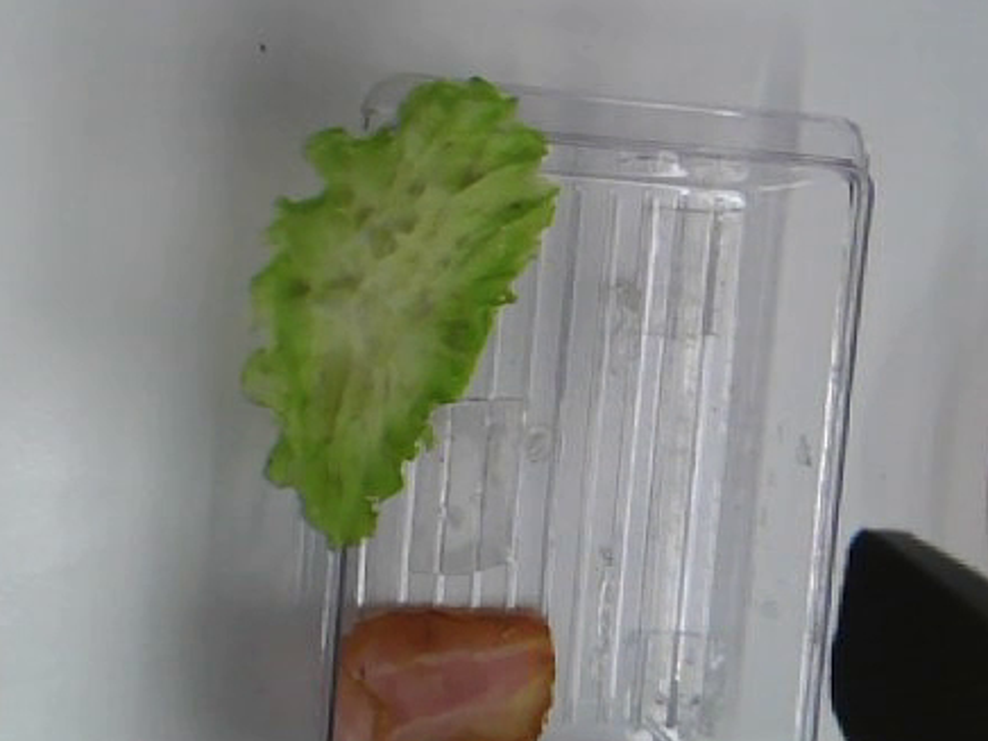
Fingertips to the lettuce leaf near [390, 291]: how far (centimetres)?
About 14.8 centimetres
